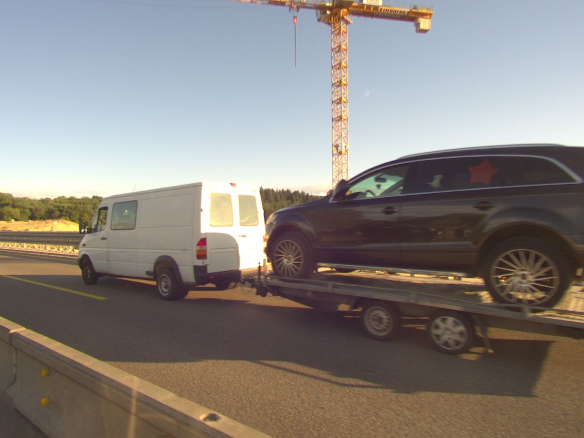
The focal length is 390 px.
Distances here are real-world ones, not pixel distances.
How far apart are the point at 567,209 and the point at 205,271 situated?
5648mm

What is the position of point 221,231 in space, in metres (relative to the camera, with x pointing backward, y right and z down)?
(-6.73, -1.22, 0.20)

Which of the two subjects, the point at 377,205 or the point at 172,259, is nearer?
the point at 377,205

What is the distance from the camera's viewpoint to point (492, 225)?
4300 millimetres

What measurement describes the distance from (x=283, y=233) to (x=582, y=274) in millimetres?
4112

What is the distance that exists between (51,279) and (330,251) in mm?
9078

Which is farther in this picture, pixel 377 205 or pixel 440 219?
pixel 377 205

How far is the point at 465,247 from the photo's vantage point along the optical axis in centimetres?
452

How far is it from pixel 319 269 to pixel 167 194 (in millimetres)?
3524

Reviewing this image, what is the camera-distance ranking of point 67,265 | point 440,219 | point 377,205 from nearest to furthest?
point 440,219
point 377,205
point 67,265

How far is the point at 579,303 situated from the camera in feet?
14.6

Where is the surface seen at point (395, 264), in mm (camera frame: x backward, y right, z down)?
(-4966, 1262, 547)

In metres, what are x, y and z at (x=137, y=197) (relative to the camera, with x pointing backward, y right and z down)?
(-8.47, -3.42, -0.46)

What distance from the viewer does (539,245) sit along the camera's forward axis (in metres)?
4.07

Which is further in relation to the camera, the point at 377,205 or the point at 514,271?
the point at 377,205

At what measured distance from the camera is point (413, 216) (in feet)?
15.8

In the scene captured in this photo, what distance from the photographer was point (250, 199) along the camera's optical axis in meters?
6.41

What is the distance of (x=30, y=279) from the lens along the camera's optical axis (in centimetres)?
1083

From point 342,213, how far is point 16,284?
908 cm

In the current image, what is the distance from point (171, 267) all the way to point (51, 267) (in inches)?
374

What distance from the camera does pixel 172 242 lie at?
753 cm

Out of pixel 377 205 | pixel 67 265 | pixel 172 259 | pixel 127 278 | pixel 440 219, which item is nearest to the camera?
pixel 440 219

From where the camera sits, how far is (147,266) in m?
8.06
